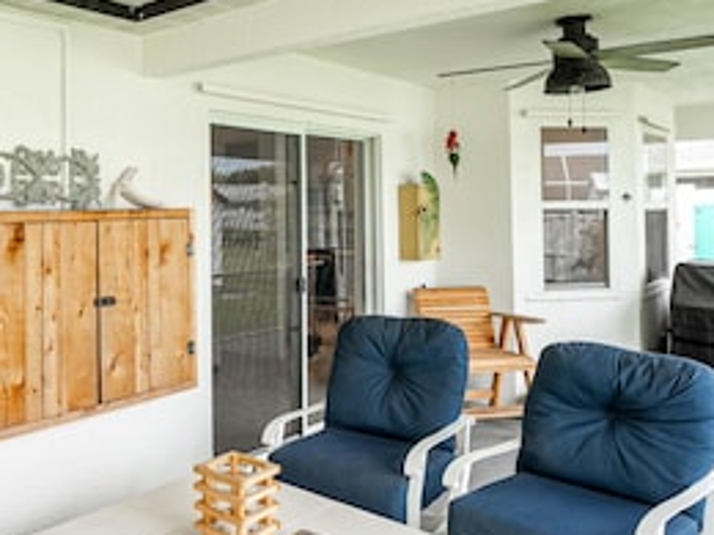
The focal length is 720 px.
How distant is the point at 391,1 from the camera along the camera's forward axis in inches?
103

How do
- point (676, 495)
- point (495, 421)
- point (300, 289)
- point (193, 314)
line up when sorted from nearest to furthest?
point (676, 495)
point (193, 314)
point (300, 289)
point (495, 421)

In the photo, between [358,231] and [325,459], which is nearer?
[325,459]

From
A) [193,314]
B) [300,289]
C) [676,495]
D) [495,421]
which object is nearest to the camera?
[676,495]

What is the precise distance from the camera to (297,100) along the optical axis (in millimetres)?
4289

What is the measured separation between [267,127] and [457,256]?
225 cm

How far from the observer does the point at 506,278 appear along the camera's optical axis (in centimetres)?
573

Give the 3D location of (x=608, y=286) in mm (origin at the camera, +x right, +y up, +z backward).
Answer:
(1743, -99, -5935)

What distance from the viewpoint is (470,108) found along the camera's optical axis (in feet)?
18.9

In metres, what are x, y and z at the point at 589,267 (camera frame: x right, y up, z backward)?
(1.62, 0.04, -5.95)

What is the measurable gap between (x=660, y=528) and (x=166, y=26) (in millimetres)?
2662

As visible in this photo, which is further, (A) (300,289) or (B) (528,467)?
(A) (300,289)

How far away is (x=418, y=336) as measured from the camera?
3.46 m

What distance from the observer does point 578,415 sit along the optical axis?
311 cm

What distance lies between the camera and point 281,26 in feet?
9.41

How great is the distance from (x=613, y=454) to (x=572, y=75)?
6.66 ft

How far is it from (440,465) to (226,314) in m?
1.44

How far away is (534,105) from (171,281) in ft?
11.3

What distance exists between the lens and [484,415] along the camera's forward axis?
4.97m

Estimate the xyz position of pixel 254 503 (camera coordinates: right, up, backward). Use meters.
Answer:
(-0.33, -0.70, -2.25)

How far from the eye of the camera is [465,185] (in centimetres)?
585

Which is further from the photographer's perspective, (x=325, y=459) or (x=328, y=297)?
(x=328, y=297)

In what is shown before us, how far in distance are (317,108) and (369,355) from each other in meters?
1.72
